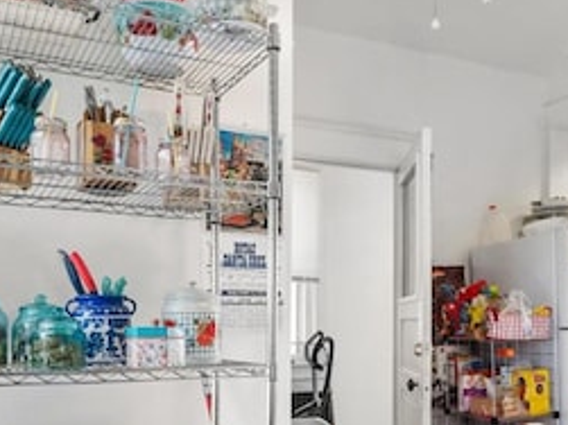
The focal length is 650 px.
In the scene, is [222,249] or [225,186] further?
[222,249]

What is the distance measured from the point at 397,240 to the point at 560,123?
4.53 ft

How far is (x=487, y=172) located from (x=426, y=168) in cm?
119

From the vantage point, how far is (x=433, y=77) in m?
3.87

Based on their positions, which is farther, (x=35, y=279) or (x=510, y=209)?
(x=510, y=209)

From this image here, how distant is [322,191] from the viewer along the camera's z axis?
4994 mm

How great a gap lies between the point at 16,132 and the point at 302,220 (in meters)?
3.32

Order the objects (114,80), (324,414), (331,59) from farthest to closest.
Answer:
(324,414), (331,59), (114,80)

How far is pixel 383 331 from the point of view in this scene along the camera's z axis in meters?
4.93

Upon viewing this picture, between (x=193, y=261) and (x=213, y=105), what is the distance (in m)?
0.48

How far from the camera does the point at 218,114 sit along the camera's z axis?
2.10 m

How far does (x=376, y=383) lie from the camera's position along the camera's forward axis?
15.9ft

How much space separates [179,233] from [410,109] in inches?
83.4

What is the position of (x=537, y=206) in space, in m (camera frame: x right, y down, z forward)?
(1.46, -0.01, 3.71)

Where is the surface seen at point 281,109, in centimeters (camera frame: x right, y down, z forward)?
(0, -32, 219)

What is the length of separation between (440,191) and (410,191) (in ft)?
1.69

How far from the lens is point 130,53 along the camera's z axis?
73.3 inches

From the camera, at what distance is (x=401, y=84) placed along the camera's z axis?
12.4 ft

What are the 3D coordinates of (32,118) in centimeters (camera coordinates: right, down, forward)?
(-60, -21, 163)

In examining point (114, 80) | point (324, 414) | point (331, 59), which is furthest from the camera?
point (324, 414)

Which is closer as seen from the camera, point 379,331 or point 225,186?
point 225,186

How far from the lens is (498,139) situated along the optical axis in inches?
157

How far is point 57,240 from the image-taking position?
191 cm
